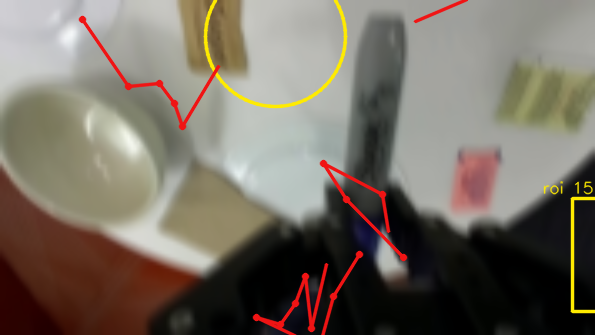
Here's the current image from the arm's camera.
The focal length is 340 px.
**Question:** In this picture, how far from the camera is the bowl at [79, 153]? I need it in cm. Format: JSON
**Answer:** {"value_cm": 30.4}

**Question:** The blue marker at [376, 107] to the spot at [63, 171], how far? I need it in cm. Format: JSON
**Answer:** {"value_cm": 28.4}

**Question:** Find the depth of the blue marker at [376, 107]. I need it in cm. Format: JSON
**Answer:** {"value_cm": 14.2}

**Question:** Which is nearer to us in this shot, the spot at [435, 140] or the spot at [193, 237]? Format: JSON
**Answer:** {"value": "spot at [435, 140]"}

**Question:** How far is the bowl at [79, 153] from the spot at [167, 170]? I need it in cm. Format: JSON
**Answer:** {"value_cm": 7.4}

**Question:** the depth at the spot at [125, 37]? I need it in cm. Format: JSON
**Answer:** {"value_cm": 27.3}

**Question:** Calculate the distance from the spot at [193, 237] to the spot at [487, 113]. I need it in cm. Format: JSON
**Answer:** {"value_cm": 31.2}

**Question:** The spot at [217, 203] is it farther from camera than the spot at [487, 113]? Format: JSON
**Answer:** {"value": true}

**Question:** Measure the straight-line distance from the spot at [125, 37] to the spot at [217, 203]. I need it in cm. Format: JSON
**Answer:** {"value_cm": 16.5}

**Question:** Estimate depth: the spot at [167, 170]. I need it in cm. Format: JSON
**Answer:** {"value_cm": 33.7}

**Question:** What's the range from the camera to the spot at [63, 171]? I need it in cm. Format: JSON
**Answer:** {"value_cm": 29.6}

